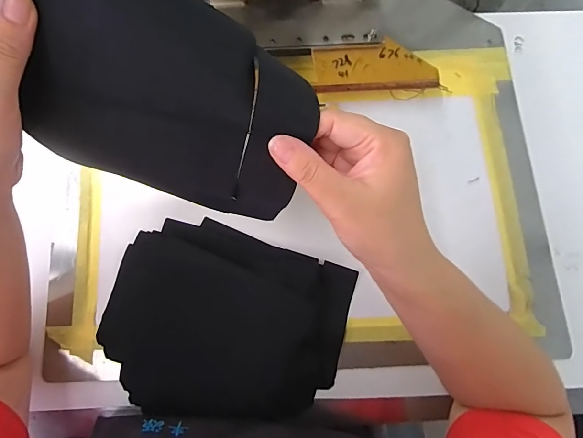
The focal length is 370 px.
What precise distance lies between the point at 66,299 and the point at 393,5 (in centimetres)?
55.2

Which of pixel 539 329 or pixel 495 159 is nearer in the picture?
pixel 539 329

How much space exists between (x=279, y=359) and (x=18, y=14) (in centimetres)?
34.6

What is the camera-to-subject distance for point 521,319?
41.8cm

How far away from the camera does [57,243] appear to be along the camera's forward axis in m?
0.377

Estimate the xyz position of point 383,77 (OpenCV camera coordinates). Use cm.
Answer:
(10.1, -16.0, 43.8)

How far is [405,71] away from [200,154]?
29.6 centimetres

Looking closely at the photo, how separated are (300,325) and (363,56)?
12.14 inches

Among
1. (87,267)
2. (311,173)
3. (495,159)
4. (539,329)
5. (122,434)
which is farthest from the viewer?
(495,159)

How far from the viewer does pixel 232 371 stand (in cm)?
37.5

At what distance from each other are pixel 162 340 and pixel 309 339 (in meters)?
0.152

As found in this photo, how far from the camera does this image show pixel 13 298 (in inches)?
10.47

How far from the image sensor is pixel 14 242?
0.791 ft

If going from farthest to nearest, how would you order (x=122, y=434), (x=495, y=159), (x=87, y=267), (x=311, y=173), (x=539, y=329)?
(x=495, y=159), (x=539, y=329), (x=87, y=267), (x=122, y=434), (x=311, y=173)

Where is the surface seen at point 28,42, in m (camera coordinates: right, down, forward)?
(-0.131, -0.087, 0.169)

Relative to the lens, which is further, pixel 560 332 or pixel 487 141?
pixel 487 141

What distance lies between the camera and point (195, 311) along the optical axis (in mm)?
386

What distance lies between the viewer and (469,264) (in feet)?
1.440

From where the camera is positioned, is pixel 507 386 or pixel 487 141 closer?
pixel 507 386

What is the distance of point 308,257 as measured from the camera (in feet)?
1.309

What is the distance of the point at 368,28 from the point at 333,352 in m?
0.356

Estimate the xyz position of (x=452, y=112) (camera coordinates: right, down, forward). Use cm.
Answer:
(18.6, -12.5, 46.7)

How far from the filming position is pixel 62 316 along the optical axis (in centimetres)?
36.0
